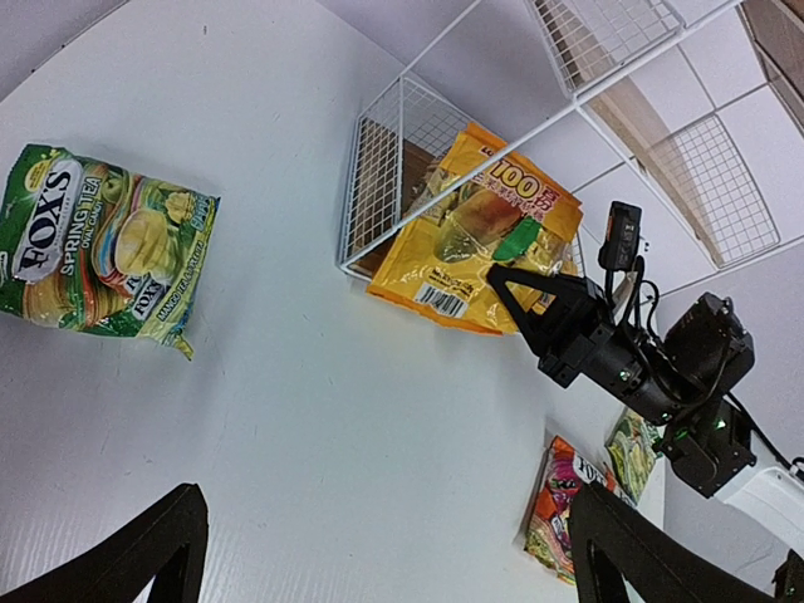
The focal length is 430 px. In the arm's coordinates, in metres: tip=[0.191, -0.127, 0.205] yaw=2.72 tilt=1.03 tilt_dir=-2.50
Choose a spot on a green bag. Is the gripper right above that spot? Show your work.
Green bag: at (107, 245)
Spot straight below the gripper: (188, 471)
Error right in the picture ≈ -0.081 m
Error up in the picture ≈ 0.128 m
Picture right, in the arm's axes = (cos(yaw), sin(yaw)) = (cos(2.72), sin(2.72)) = (-0.912, 0.409)
Picture up, in the arm's axes = (-sin(yaw), cos(yaw)) = (-0.409, -0.912)
Move = error right * picture right + error up * picture up = -0.081 * (-0.912, 0.409) + 0.128 * (-0.409, -0.912) = (0.022, -0.150) m
New position = tip + move = (0.191, -0.127) + (0.022, -0.150) = (0.213, -0.277) m
Length of the move = sqrt(0.022^2 + (-0.150)^2) = 0.152 m
Lined up (within 0.02 m)? 0.152 >= 0.02, so no
